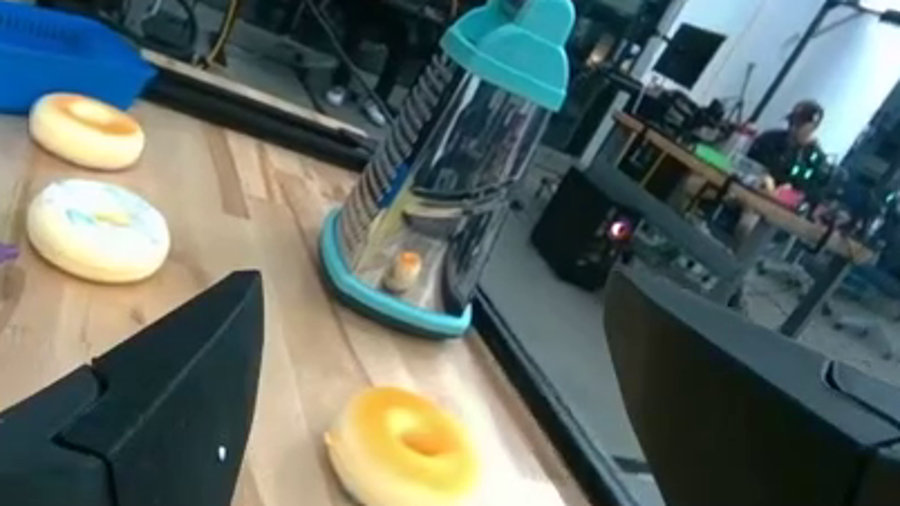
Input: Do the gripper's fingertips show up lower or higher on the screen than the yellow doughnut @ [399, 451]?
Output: In the image, the gripper's fingertips appear higher than the yellow doughnut @ [399, 451].
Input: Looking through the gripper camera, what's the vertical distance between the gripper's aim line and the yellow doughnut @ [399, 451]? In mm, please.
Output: The yellow doughnut @ [399, 451] is 190 millimetres down.
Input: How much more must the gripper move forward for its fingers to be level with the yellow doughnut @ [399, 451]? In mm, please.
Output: The yellow doughnut @ [399, 451] is 191 millimetres ahead.
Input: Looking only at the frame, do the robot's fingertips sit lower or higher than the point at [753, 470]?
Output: The robot's fingertips are higher in the frame.
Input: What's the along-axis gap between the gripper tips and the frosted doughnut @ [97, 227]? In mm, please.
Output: 281 millimetres from the fingertips.
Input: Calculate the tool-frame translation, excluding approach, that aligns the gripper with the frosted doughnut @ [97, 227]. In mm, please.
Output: It's 172 millimetres to the left and 111 millimetres down in the gripper's frame.
